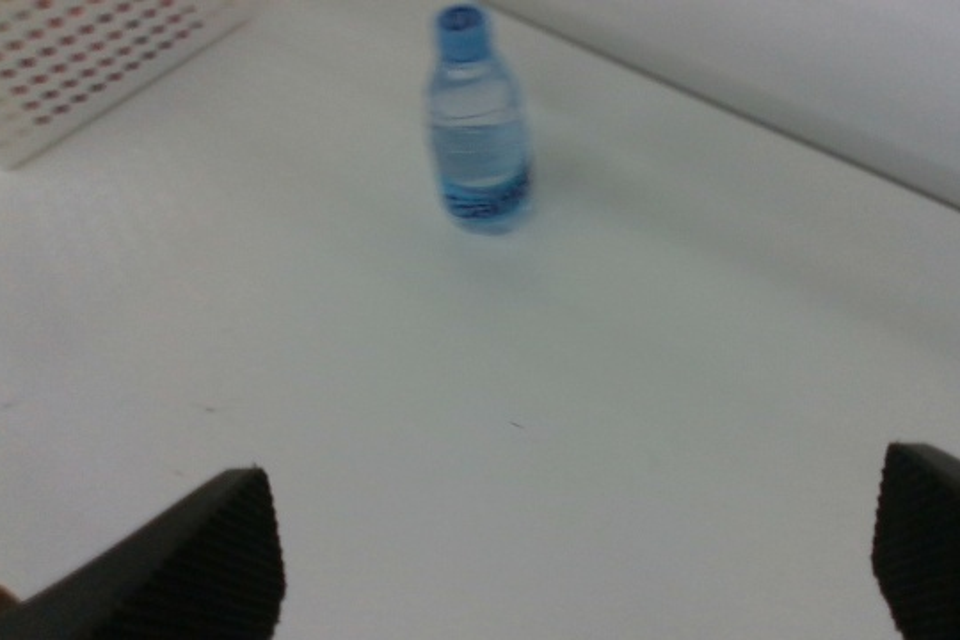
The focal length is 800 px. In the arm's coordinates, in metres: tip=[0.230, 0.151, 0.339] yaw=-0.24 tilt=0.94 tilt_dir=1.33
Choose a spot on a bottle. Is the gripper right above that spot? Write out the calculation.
Bottle: at (479, 132)
Spot straight below the gripper: below the image
Offset right in the image ≈ -0.049 m
Offset up in the image ≈ 0.334 m
Image right, in the arm's axes = (cos(yaw), sin(yaw)) = (cos(-0.24), sin(-0.24)) = (0.971, -0.238)
Image up, in the arm's axes = (-sin(yaw), cos(yaw)) = (0.238, 0.971)
Move = offset right × image right + offset up × image up = -0.049 × (0.971, -0.238) + 0.334 × (0.238, 0.971) = (0.032, 0.336) m
Target = tip + move = (0.230, 0.151) + (0.032, 0.336) = (0.262, 0.487) m
Length of the move = √(0.032² + 0.336²) = 0.338 m
Lined up (within 0.02 m)? 0.338 ≥ 0.02, so no
